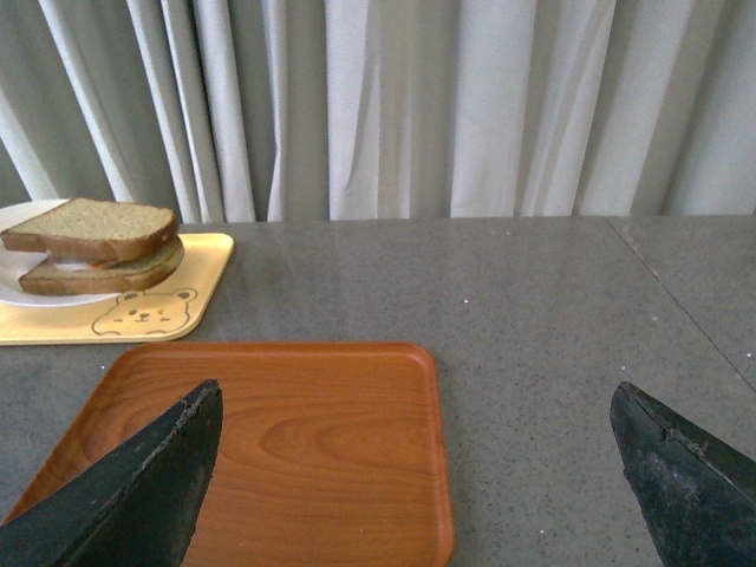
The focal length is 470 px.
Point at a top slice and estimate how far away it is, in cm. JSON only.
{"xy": [85, 229], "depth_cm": 48.1}
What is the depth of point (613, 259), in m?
0.610
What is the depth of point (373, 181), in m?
0.670
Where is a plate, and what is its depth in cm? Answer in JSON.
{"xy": [14, 262], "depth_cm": 48.6}
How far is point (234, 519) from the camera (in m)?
0.324
